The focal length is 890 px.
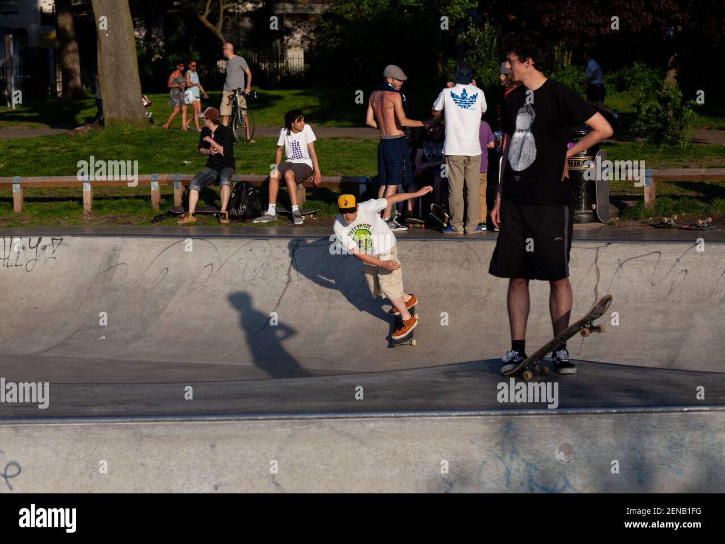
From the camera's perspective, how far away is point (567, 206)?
5.30m

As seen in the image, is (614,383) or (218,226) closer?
(614,383)

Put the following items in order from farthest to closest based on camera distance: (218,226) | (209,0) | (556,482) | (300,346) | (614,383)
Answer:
(209,0), (218,226), (300,346), (614,383), (556,482)

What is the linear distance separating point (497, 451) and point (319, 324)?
438 cm

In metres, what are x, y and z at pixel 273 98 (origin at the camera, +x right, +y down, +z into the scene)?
(-2.47, -4.80, 24.48)

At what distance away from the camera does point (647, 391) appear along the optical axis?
16.4 ft

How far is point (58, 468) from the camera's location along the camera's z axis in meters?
4.50

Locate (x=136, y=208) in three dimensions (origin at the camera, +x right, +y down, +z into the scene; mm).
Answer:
(-3384, -950, 13271)

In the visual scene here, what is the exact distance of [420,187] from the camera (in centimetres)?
1118

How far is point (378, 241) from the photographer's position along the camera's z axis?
7.93m

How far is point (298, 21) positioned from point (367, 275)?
30.7 meters

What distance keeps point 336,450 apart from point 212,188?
10.5 meters

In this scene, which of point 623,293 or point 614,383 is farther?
point 623,293

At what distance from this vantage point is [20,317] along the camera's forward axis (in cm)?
936

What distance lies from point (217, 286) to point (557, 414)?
5468 mm

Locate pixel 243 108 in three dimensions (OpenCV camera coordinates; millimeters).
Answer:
(-2316, -3185, 17259)

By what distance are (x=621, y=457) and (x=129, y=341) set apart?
18.4 feet

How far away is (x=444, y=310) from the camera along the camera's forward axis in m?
8.66

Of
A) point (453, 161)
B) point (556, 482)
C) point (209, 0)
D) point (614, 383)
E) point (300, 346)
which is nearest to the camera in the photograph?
point (556, 482)

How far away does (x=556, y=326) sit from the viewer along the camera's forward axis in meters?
5.41

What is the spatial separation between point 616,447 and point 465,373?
4.60 ft

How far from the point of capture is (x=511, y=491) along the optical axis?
4420mm
